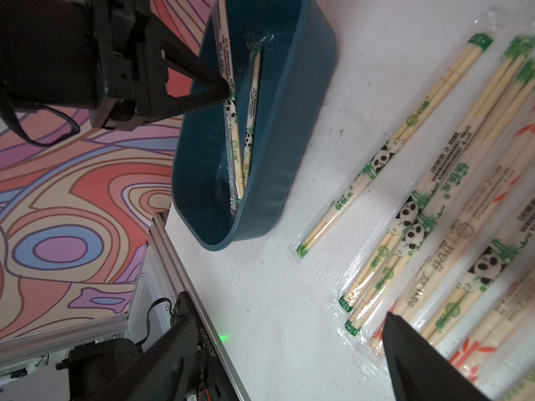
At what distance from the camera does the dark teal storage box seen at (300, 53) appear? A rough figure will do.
approximately 18 cm
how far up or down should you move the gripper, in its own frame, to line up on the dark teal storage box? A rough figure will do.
11 cm up
